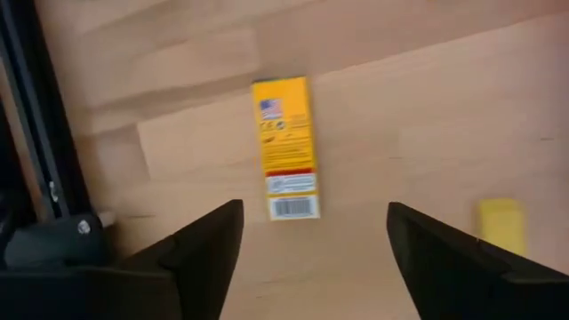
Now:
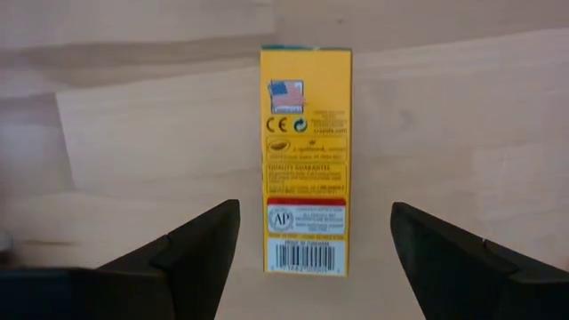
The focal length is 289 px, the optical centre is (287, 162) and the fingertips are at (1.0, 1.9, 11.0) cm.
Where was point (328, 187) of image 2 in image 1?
[302, 162]
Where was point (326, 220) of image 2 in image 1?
[303, 182]
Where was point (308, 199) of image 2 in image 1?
[290, 171]
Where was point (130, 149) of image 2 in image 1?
[182, 152]
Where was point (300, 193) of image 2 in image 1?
[285, 167]
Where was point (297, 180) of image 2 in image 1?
[282, 160]
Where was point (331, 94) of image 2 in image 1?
[295, 104]
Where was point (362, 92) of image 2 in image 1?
[319, 99]
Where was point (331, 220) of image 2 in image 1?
[306, 182]
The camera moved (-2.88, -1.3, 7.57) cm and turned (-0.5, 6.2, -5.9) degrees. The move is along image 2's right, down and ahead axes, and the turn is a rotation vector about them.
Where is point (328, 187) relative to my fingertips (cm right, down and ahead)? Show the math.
Same point in image 1: (302, 162)
Lens distortion: small
Corrected for the turn = (302, 162) rotated by (0.5, -6.2, 5.9) degrees = (271, 159)
Shift in x = 271 - 328 = -57 px
Pixels from centre = 271 - 287 = -16 px
Depth = (focal length × move right - pixels from centre × move ahead) / shift = (289 × (-2.88) - (-16) × 7.57) / (-57) = (-832.32 - (-121.12)) / (-57) = -711.2 / (-57) = 12.5 cm
Right of the camera = (x - centre x) × depth / focal length = (328 - 287) × 12.5 / 289 = 1.8 cm
Down from the camera = (y - centre y) × depth / focal length = (187 - 162) × 12.5 / 289 = 1.1 cm
From the fingertips = (right, down, depth) - fingertips = (1.8, 1.1, 12.5) - (1.0, 1.9, 11.0) = (0.8, -0.8, 1.5) cm
Between the fingers? no
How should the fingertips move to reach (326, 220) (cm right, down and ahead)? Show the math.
Same point in image 1: (303, 182)
Lens distortion: small
Corrected for the turn = (303, 182) rotated by (0.5, -6.2, 5.9) degrees = (270, 179)
Shift in x = 270 - 326 = -56 px
Pixels from centre = 270 - 287 = -17 px
Depth = (focal length × move right - pixels from centre × move ahead) / shift = (289 × (-2.88) - (-17) × 7.57) / (-56) = (-832.32 - (-128.69)) / (-56) = -703.63 / (-56) = 12.6 cm
Right of the camera = (x - centre x) × depth / focal length = (326 - 287) × 12.6 / 289 = 1.7 cm
Down from the camera = (y - centre y) × depth / focal length = (220 - 162) × 12.6 / 289 = 2.5 cm
From the fingertips = (right, down, depth) - fingertips = (1.7, 2.5, 12.6) - (1.0, 1.9, 11.0) = (0.7, 0.6, 1.6) cm
Between the fingers? maybe
